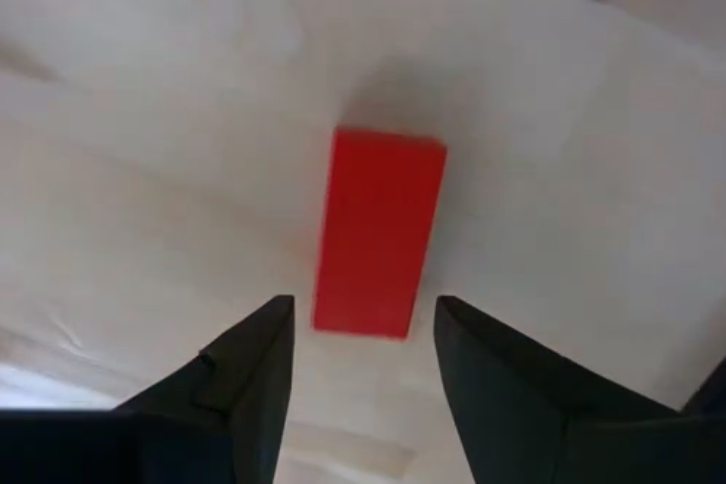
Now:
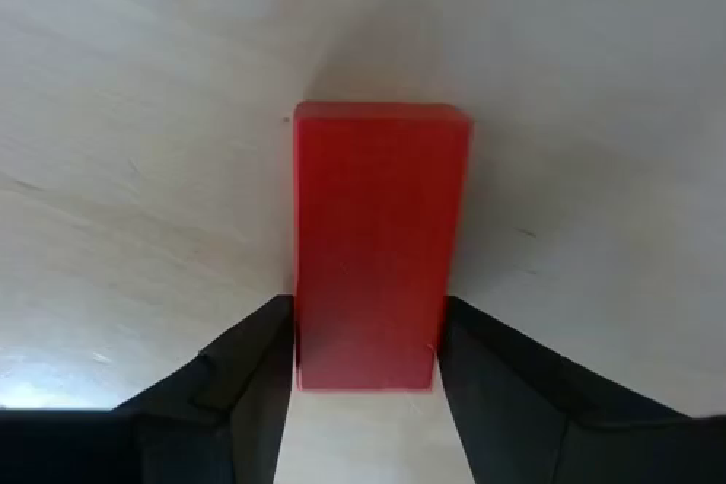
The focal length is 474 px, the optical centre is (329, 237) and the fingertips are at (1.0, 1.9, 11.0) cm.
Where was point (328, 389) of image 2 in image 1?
[332, 331]
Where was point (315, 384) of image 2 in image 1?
[323, 326]
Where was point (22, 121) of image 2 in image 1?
[133, 121]
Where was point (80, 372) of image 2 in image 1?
[148, 306]
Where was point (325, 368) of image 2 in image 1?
[332, 316]
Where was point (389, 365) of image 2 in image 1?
[379, 318]
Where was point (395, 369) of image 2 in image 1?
[384, 321]
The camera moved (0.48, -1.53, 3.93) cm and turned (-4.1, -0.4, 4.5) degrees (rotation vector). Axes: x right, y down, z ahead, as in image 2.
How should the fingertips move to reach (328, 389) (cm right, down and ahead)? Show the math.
Match in image 1: (332, 331)
Lens distortion: small
Corrected for the turn = (332, 331) rotated by (4.1, 0.4, -4.5) degrees = (341, 296)
Shift in y = 296 - 389 = -93 px
Pixels from centre = 296 - 237 = 59 px
Depth = (focal length · move down - pixels from centre · move ahead) / shift = (474 · (-1.53) - 59 · 3.93) / (-93) = (-725.22 - 231.87) / (-93) = -957.09 / (-93) = 10.3 cm
Right of the camera = (x - centre x) · depth / focal length = (328 - 329) · 10.3 / 474 = 0.0 cm
Down from the camera = (y - centre y) · depth / focal length = (389 - 237) · 10.3 / 474 = 3.3 cm
From the fingertips = (right, down, depth) - fingertips = (0.0, 3.3, 10.3) - (1.0, 1.9, 11.0) = (-1.0, 1.4, -0.7) cm
Between the fingers? maybe
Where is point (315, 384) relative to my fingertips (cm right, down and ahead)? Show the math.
Match in image 1: (323, 326)
Lens distortion: small
Corrected for the turn = (323, 326) rotated by (4.1, 0.4, -4.5) degrees = (332, 291)
Shift in y = 291 - 384 = -93 px
Pixels from centre = 291 - 237 = 54 px
Depth = (focal length · move down - pixels from centre · move ahead) / shift = (474 · (-1.53) - 54 · 3.93) / (-93) = (-725.22 - 212.22) / (-93) = -937.44 / (-93) = 10.1 cm
Right of the camera = (x - centre x) · depth / focal length = (315 - 329) · 10.1 / 474 = -0.3 cm
Down from the camera = (y - centre y) · depth / focal length = (384 - 237) · 10.1 / 474 = 3.1 cm
From the fingertips = (right, down, depth) - fingertips = (-0.3, 3.1, 10.1) - (1.0, 1.9, 11.0) = (-1.3, 1.2, -0.9) cm
Between the fingers? yes
